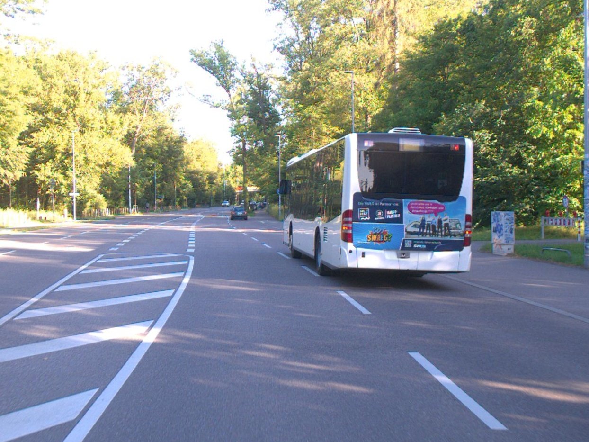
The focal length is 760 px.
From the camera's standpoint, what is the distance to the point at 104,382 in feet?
21.3

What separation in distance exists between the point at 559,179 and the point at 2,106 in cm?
3293

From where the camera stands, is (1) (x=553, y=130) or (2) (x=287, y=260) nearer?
(2) (x=287, y=260)

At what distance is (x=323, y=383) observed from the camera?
6766mm

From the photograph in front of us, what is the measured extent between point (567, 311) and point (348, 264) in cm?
382

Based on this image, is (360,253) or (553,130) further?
(553,130)

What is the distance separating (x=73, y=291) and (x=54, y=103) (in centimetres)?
6792

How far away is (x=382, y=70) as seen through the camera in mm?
73773

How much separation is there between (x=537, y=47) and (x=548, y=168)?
626cm

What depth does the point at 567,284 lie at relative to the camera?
1642cm

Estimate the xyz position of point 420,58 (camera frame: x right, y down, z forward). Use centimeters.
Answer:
(954, -1182, 5879)

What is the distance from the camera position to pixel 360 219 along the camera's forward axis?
13780 millimetres

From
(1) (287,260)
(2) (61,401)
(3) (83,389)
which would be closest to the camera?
(2) (61,401)

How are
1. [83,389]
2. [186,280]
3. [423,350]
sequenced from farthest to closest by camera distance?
[186,280]
[423,350]
[83,389]

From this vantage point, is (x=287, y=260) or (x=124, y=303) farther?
(x=287, y=260)

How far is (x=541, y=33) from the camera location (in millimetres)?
42729

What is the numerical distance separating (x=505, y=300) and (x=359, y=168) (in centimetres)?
329

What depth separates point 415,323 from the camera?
1029 cm

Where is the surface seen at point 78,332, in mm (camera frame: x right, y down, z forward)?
(-2560, 1266, 8960)

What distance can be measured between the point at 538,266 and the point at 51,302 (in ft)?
45.6

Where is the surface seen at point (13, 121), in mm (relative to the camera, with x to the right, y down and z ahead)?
(-18784, -6350, 49842)

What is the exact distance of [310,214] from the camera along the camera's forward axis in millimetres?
19588

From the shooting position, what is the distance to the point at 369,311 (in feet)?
37.8
